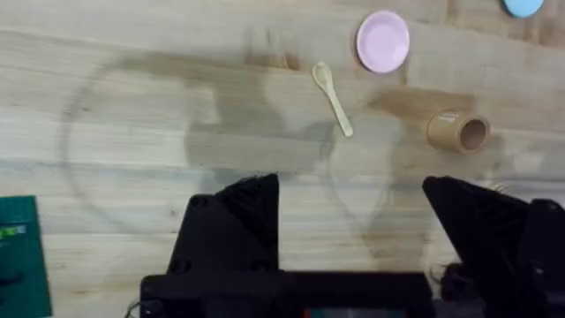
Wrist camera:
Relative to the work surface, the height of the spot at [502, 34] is 0.0 in.
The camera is 16.4 in above the work surface.
